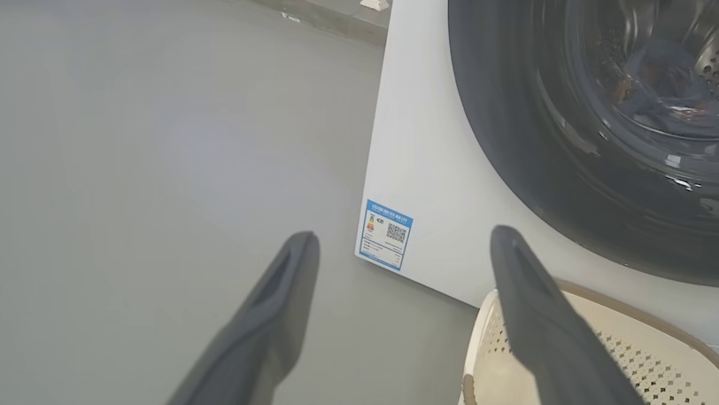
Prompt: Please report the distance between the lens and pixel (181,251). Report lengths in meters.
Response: 0.622 m

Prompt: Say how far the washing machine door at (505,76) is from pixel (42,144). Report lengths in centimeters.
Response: 76.0 cm

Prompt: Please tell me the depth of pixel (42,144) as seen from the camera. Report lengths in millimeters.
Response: 752 mm

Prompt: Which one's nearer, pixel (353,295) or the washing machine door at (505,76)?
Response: the washing machine door at (505,76)

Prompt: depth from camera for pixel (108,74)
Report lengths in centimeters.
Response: 91.6 cm

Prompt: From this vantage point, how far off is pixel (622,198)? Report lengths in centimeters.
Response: 36.3 cm

